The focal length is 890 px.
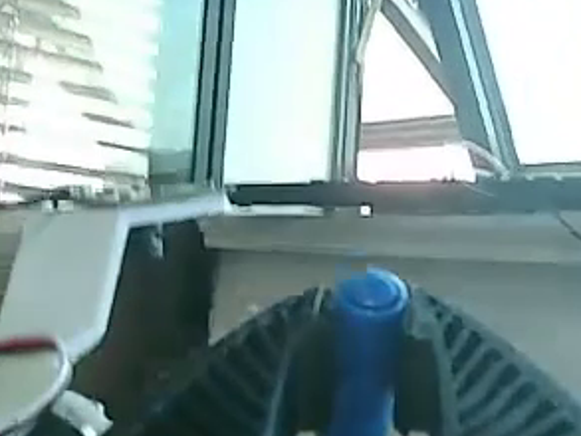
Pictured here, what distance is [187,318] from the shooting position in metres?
0.76

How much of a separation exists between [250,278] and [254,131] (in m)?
0.14

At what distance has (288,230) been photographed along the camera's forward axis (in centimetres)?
66.1

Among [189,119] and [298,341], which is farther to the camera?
[189,119]

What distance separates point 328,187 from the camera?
0.61 m

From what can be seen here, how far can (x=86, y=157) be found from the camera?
0.72 meters

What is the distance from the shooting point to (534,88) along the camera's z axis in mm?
851

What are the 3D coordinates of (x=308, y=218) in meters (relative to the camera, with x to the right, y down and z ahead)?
(0.013, 0.001, 0.640)

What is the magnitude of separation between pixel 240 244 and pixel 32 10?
23.2 centimetres

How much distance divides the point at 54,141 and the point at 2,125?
0.134ft

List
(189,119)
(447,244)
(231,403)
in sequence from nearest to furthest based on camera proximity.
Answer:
1. (231,403)
2. (447,244)
3. (189,119)

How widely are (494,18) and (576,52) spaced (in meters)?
0.10

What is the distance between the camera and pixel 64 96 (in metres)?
0.71

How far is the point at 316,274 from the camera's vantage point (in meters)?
0.67

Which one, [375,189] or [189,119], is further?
[189,119]

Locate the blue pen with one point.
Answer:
[351,433]

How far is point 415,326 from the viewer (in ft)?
0.40

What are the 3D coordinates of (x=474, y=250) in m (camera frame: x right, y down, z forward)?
(0.111, 0.021, 0.537)
